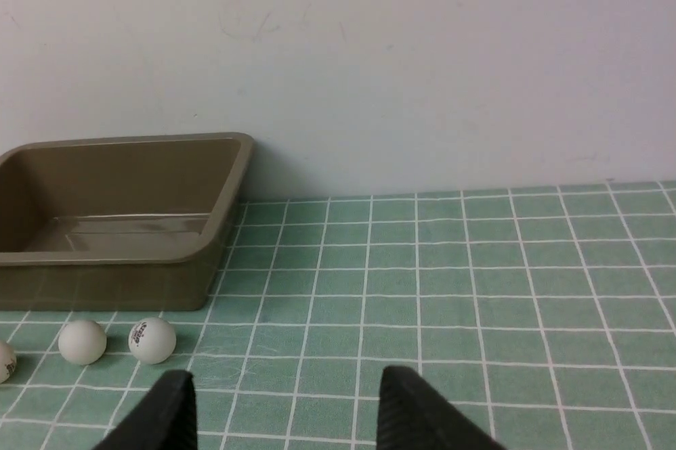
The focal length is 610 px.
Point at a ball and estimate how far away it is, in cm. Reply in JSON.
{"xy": [153, 333], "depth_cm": 52.4}
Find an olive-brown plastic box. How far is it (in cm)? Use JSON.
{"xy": [87, 225], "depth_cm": 75.1}
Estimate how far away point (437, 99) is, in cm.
62.6
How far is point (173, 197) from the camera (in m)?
0.723
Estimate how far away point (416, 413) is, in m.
0.095
